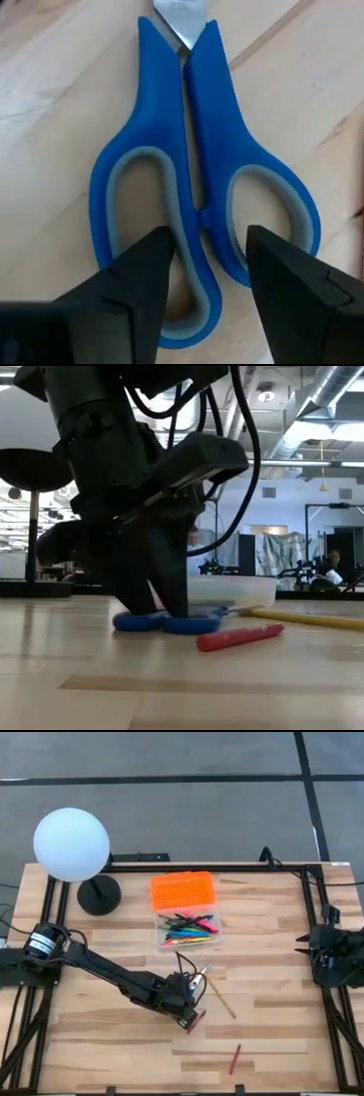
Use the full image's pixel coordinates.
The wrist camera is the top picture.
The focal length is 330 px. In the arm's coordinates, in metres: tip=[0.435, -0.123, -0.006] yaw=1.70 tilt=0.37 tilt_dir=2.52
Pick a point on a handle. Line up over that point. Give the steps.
Handle: pixel (202, 216)
Spot straight below the gripper: (209, 242)
Offset right in the image ≈ -0.005 m
Offset up in the image ≈ 0.011 m
Image right, in the arm's axes = (cos(yaw), sin(yaw)) = (cos(1.70), sin(1.70)) = (-0.129, 0.992)
Image up, in the arm's axes = (-sin(yaw), cos(yaw)) = (-0.992, -0.129)
Move = offset right · image right + offset up · image up = -0.005 · (-0.129, 0.992) + 0.011 · (-0.992, -0.129) = (-0.010, -0.006) m
Target = tip + move = (0.435, -0.123) + (-0.010, -0.006) = (0.425, -0.129) m
Length of the move = √((-0.010)² + (-0.006)²) = 0.012 m
Already lined up (within 0.02 m)? 0.012 < 0.02, so yes
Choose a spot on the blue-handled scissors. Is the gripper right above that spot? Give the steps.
Blue-handled scissors: pixel (223, 141)
Spot straight below the gripper: (209, 242)
Offset right in the image ≈ 0.001 m
Offset up in the image ≈ 0.033 m
Image right, in the arm's axes = (cos(yaw), sin(yaw)) = (cos(1.70), sin(1.70)) = (-0.129, 0.992)
Image up, in the arm's axes = (-sin(yaw), cos(yaw)) = (-0.992, -0.129)
Move = offset right · image right + offset up · image up = 0.001 · (-0.129, 0.992) + 0.033 · (-0.992, -0.129) = (-0.033, -0.003) m
Target = tip + move = (0.435, -0.123) + (-0.033, -0.003) = (0.402, -0.126) m
Length of the move = √((-0.033)² + (-0.003)²) = 0.033 m
Lined up (within 0.02 m)? 0.033 ≥ 0.02, so no
